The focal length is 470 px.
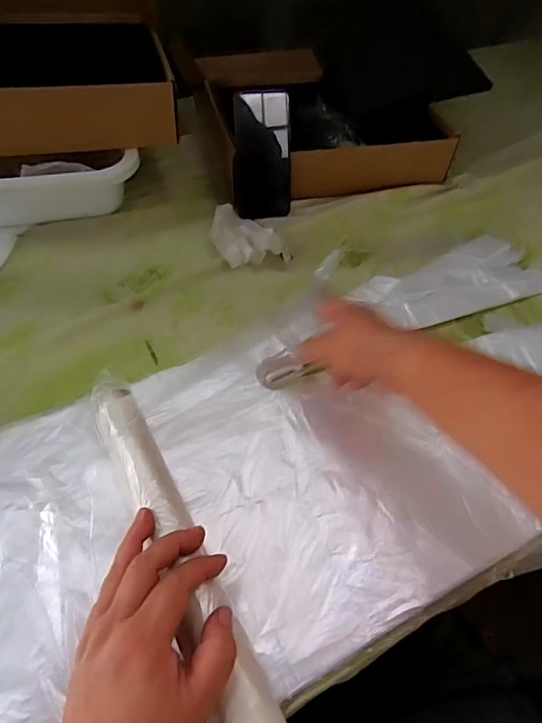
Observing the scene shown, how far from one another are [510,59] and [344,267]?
2.767ft

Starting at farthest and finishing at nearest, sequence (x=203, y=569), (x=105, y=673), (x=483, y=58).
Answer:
1. (x=483, y=58)
2. (x=203, y=569)
3. (x=105, y=673)

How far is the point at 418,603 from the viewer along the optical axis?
366 mm

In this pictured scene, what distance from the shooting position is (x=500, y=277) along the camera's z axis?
0.62 metres

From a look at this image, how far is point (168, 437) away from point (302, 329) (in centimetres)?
19.4

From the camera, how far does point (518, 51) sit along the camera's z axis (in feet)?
3.47

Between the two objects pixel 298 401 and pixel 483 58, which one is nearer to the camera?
pixel 298 401

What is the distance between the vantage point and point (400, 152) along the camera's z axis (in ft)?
2.39

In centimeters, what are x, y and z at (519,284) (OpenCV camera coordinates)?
(32.9, -10.2, 61.8)

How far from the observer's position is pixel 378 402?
1.552ft

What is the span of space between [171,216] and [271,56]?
397mm

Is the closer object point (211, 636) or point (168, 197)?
point (211, 636)

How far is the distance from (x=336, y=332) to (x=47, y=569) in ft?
1.01

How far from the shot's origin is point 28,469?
0.42 metres

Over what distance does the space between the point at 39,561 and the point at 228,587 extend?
0.498ft

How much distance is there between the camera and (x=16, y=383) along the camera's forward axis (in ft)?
1.62

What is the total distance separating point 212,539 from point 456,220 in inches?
22.77

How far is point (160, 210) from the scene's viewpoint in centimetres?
68.8

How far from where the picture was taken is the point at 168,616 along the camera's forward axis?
301 mm

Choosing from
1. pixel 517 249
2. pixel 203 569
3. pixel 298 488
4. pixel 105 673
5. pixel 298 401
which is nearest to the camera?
pixel 105 673

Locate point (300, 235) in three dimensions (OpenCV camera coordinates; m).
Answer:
(0.041, -0.177, 0.656)

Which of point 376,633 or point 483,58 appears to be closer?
point 376,633

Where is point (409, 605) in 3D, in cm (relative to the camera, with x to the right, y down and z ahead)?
(10.9, 19.1, 36.6)
